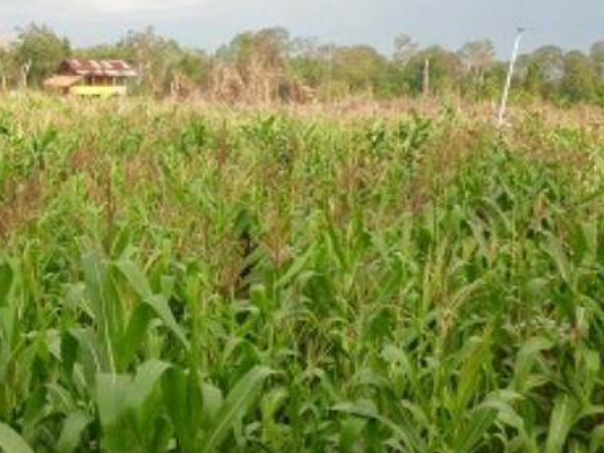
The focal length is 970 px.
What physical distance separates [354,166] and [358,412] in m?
2.79

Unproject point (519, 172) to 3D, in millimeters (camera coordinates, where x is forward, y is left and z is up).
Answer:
(6789, -1451, 361)

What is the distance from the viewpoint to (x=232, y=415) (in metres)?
2.02

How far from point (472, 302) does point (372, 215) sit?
1.16 meters

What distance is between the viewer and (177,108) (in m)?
13.5

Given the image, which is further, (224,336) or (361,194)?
(361,194)

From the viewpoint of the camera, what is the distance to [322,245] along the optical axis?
11.6ft

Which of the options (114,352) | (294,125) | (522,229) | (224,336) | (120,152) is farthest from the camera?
(294,125)

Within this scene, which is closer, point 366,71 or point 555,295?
point 555,295

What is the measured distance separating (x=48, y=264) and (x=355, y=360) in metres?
1.52

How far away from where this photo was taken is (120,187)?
5683 mm

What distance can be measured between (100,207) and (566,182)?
3.03 metres

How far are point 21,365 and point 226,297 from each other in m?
1.44

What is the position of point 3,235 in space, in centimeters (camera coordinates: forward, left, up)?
(384, 121, -4)

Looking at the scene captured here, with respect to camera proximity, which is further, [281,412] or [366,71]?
[366,71]

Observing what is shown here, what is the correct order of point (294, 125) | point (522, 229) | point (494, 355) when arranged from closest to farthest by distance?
point (494, 355) → point (522, 229) → point (294, 125)

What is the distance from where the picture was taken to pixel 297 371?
2778mm

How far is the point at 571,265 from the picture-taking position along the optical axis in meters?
3.34

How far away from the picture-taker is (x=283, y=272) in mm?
3555

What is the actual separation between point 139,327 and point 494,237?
2092 millimetres

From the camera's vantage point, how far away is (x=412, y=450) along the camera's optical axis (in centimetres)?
231

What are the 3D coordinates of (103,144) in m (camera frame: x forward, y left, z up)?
(8.52, 1.76, 0.73)

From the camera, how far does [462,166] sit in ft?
23.4
